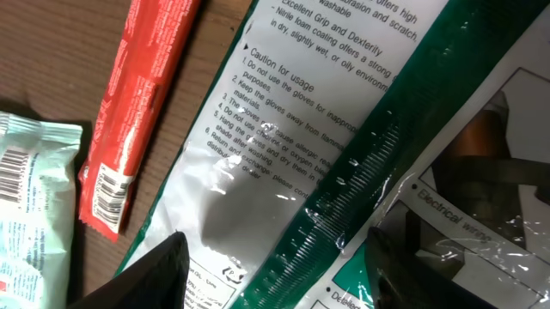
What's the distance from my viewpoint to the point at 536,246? About 73 mm.
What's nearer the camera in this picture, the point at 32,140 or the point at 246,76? The point at 246,76 is nearer the lens.
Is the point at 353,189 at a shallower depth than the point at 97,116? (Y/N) Y
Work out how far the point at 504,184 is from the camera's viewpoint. About 74 mm from the camera.
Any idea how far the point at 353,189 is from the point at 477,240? I get 36 mm.
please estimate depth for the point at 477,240 77 mm or so.
